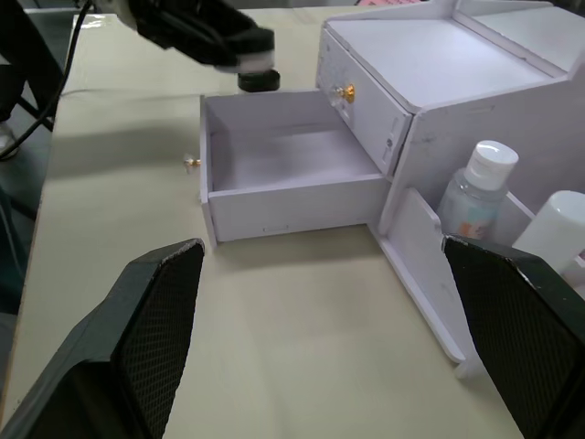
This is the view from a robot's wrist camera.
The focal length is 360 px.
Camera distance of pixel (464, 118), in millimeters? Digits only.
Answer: 222
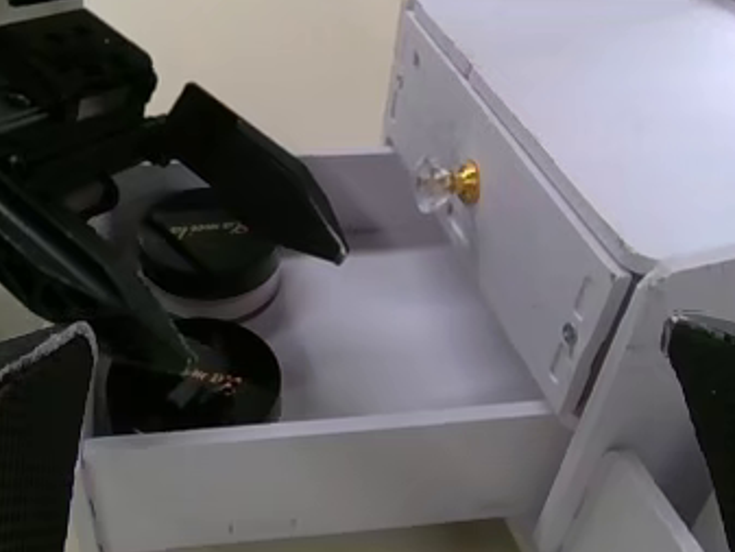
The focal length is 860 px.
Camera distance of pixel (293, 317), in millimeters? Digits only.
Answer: 321
